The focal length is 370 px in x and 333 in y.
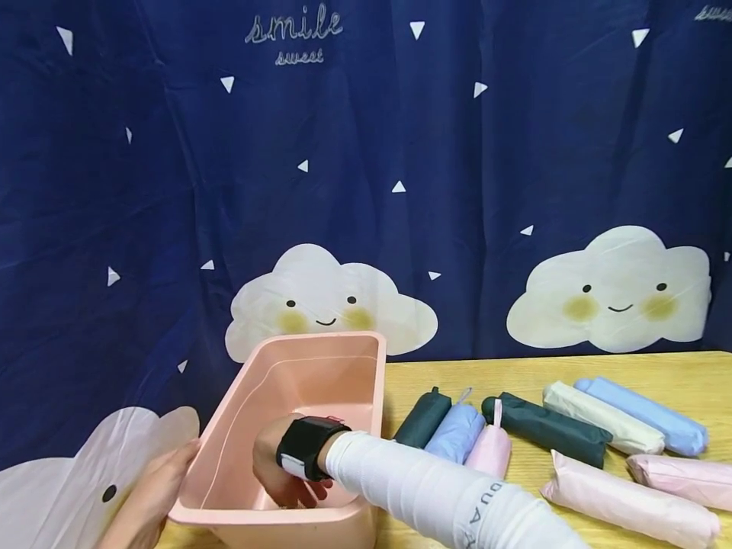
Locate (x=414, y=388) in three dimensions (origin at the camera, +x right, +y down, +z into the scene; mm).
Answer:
(96, 248, 708)

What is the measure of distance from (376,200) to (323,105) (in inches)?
7.41

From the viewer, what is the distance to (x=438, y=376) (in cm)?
73.1

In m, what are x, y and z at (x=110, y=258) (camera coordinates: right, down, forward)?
(-0.282, -0.019, 0.424)

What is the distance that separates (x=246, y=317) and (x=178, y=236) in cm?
25.3

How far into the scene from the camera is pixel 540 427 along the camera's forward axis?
0.539 m

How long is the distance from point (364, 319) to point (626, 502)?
508 mm

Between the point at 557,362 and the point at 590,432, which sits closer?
the point at 590,432

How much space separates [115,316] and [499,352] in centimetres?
66.7

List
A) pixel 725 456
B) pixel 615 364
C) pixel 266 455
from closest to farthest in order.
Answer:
pixel 266 455, pixel 725 456, pixel 615 364

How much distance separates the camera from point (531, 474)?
52.4cm

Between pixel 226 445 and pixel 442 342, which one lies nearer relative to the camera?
pixel 226 445

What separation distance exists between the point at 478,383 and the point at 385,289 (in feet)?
0.877

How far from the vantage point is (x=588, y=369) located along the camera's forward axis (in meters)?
0.687

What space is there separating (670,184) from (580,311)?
0.289 m

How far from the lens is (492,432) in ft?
1.785

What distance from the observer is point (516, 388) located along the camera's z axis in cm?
66.3

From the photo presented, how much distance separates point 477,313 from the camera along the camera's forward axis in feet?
2.373

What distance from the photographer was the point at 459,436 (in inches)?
21.26

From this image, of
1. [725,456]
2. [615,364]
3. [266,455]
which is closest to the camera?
[266,455]

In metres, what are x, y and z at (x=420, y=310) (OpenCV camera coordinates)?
(0.112, 0.082, 0.735)

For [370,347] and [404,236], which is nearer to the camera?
[370,347]

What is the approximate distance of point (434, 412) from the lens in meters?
0.599
